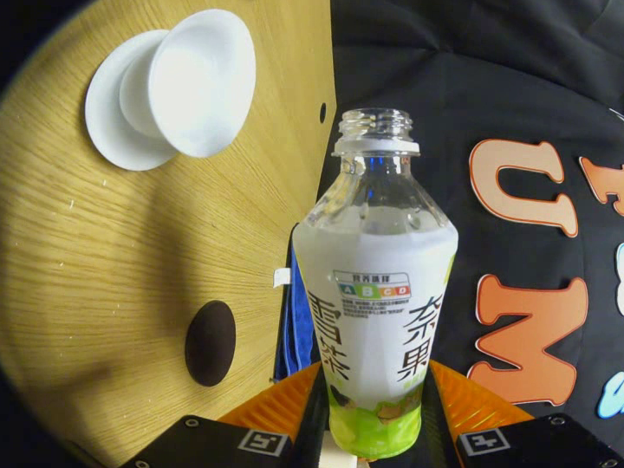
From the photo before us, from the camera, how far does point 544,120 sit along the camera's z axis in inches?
21.31

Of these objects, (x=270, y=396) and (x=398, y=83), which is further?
(x=398, y=83)

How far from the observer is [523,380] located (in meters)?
0.377

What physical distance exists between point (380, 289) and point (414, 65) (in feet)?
2.528

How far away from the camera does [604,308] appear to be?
37.1 centimetres

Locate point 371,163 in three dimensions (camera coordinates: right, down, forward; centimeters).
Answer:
(1.9, -2.7, 8.9)

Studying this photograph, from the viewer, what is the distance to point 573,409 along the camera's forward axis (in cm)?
30.0

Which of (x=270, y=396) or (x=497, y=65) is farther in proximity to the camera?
(x=497, y=65)

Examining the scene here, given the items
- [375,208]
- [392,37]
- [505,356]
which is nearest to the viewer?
[375,208]

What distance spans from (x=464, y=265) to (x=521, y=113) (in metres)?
0.556

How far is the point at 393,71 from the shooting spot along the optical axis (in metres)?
0.603

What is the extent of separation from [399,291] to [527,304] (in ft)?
1.848

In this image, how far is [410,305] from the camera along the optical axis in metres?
0.081

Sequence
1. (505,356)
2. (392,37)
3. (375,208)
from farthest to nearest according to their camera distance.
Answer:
(392,37) > (505,356) > (375,208)

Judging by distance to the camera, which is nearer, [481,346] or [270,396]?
[270,396]

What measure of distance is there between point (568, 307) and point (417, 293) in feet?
2.098

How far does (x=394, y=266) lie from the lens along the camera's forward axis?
0.076 meters

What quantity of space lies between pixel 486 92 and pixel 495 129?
0.500 ft

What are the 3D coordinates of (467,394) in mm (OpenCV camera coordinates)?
(62, 79, 87)

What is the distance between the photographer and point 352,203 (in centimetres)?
8.7

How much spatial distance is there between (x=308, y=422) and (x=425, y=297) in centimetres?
7.2

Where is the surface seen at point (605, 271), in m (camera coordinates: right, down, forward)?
(0.726, 0.107, 0.398)

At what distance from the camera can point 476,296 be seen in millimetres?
470
